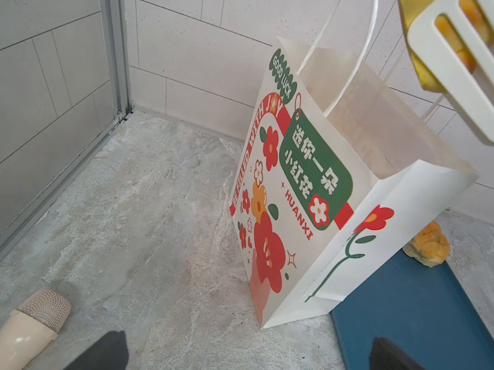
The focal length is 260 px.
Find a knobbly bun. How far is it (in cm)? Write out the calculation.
Pixel: (426, 244)
Opposite edges: (417, 260), (444, 235)
Span in pixels = √((444 − 417)² + (260 − 235)²) = 37 px
Real span ≈ 7.3 cm
Depth = focal length × real span ÷ span in pixels = 260 × 7.3 ÷ 37 = 51.3 cm
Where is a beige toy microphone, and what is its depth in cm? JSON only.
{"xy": [19, 343], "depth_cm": 26.9}
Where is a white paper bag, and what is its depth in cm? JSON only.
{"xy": [297, 204], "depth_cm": 25.0}
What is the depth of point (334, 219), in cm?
20.6
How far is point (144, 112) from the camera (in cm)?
63.3
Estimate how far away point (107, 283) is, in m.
0.359
